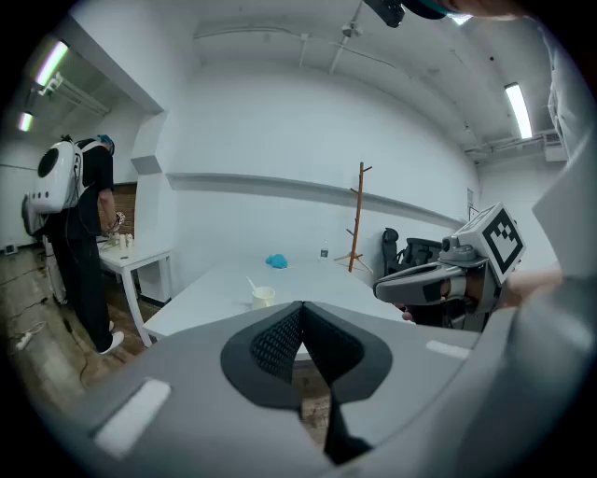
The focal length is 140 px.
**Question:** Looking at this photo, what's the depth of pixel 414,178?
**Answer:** 1441 millimeters

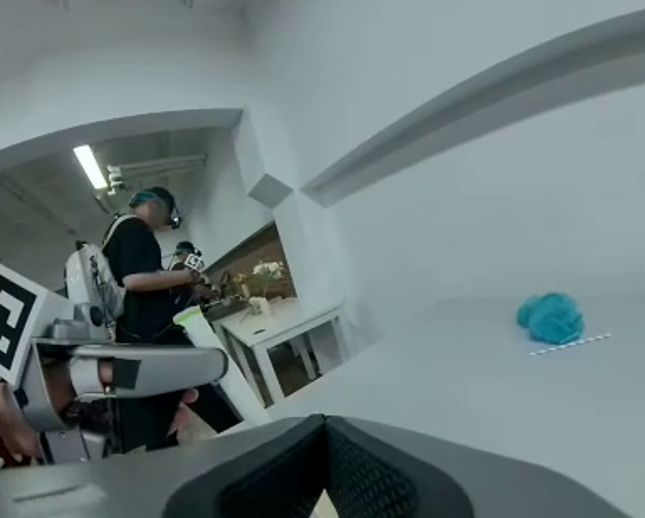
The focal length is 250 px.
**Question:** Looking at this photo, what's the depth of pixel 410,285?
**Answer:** 1198 millimeters

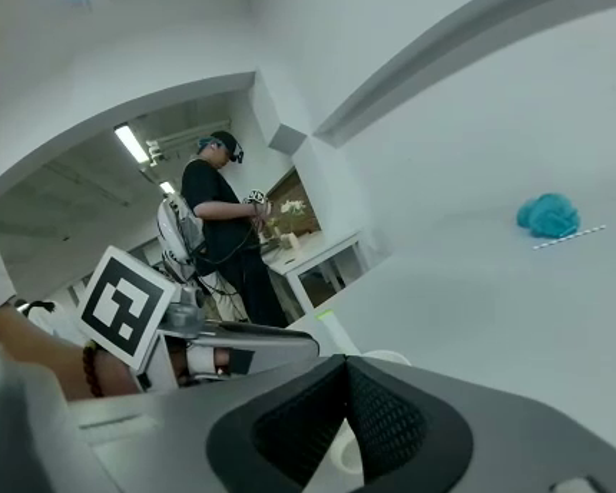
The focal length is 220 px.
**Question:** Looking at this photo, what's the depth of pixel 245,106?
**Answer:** 2407 millimeters

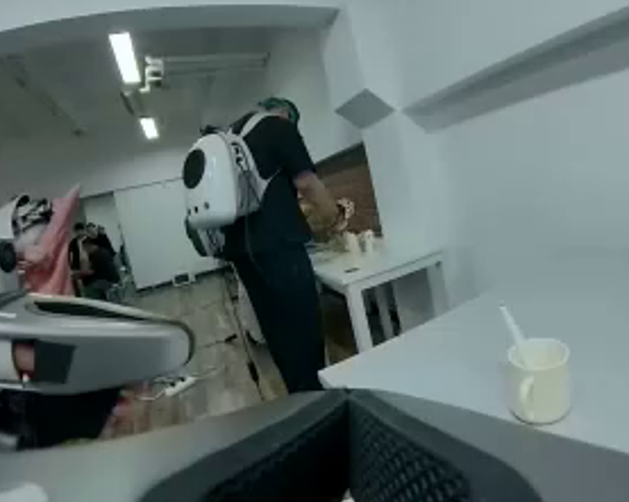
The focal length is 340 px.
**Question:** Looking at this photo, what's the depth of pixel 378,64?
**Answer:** 1568 millimeters

